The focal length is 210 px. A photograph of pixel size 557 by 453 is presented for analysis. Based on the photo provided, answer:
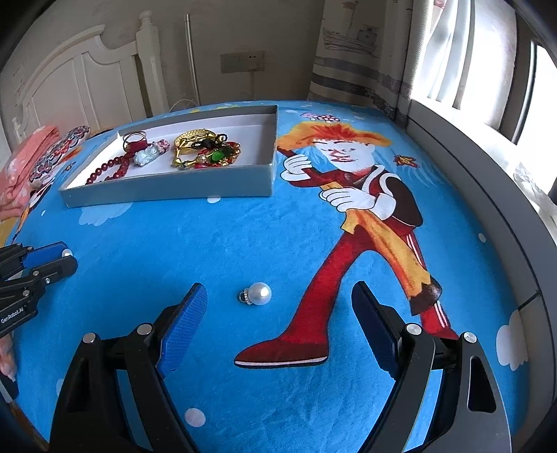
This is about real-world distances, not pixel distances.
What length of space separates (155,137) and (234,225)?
0.848 ft

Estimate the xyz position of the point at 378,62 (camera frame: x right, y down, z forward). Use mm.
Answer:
(259, -442, 392)

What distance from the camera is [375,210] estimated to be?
17.6cm

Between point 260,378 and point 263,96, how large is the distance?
93.3 centimetres

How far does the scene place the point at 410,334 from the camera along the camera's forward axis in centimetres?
6.5

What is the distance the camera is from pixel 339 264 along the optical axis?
0.467 feet

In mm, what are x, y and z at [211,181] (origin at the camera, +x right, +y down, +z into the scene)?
(-57, -41, 169)

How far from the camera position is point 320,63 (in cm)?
47.5

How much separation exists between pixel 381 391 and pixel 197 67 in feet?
3.382

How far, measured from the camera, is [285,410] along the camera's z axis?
0.273 feet

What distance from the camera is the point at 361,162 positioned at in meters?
0.228

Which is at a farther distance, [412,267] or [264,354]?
[412,267]

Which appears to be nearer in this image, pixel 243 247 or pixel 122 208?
pixel 243 247

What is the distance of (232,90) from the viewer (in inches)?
29.29

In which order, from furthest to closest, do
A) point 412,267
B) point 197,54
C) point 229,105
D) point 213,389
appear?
1. point 197,54
2. point 229,105
3. point 412,267
4. point 213,389

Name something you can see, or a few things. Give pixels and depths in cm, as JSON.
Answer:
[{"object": "jewelry tray", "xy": [167, 188], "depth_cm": 17.4}]

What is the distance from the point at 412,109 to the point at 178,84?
893 millimetres

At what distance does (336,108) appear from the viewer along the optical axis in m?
0.364
